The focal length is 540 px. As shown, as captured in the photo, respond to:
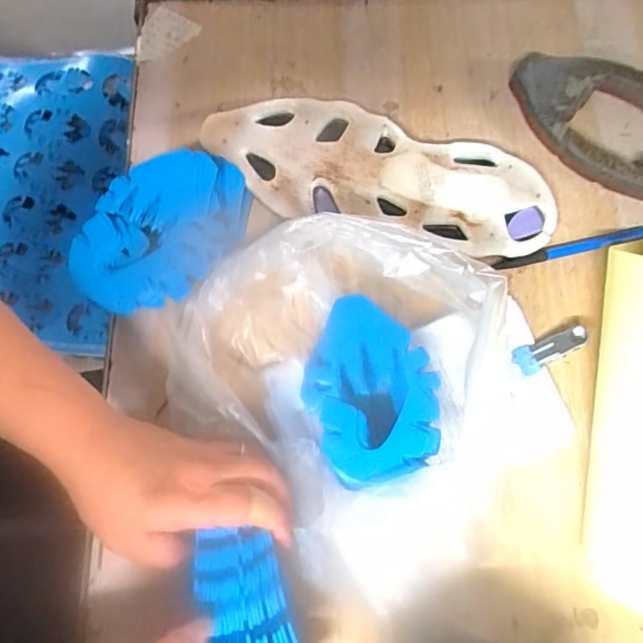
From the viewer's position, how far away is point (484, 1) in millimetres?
533

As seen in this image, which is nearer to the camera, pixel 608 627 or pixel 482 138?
pixel 608 627

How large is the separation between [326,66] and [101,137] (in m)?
0.678

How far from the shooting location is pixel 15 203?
1002 mm

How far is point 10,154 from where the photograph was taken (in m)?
1.034

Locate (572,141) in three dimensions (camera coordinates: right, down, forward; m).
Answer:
(0.211, -0.151, 0.456)

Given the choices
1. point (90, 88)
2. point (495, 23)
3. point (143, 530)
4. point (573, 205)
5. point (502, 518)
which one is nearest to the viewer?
point (143, 530)

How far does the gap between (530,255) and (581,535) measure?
0.688ft

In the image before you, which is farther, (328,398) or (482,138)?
(482,138)

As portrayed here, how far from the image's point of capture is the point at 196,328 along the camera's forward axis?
401 mm

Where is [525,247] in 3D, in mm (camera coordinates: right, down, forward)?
(160, -59, 427)

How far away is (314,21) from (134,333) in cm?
33.3

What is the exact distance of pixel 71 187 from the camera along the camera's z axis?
102.6 cm

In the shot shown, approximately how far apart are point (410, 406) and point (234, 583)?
0.144 meters

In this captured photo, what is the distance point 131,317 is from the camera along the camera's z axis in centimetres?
42.4

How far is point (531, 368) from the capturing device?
16.27 inches

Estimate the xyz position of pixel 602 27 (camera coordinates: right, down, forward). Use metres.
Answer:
(0.272, -0.285, 0.525)

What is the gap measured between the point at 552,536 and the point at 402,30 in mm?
456

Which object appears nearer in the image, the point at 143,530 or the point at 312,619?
the point at 143,530

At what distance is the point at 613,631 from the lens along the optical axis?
14.28 inches

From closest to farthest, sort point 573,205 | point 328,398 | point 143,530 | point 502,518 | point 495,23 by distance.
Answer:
point 143,530, point 328,398, point 502,518, point 573,205, point 495,23

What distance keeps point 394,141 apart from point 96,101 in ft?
2.666

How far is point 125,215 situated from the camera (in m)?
0.405
